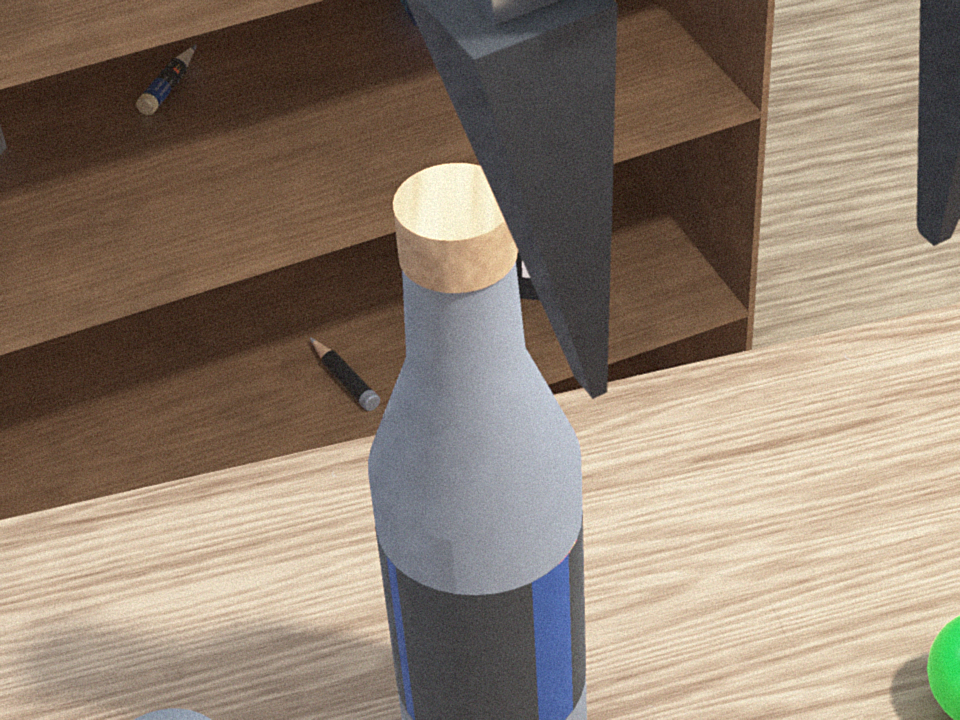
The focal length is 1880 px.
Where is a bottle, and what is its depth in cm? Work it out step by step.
Pixel: (475, 478)
Opposite edges: (371, 445), (577, 440)
Size in the image = sqrt((577 - 371)**2 + (445 - 440)**2) = 206 px
Actual size ~ 5.7 cm
Distance from the camera = focal length * actual size / size in the image = 1880 * 5.7 / 206 = 52.0 cm
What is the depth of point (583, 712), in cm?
59.7
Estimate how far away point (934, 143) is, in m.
0.331
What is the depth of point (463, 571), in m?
0.515
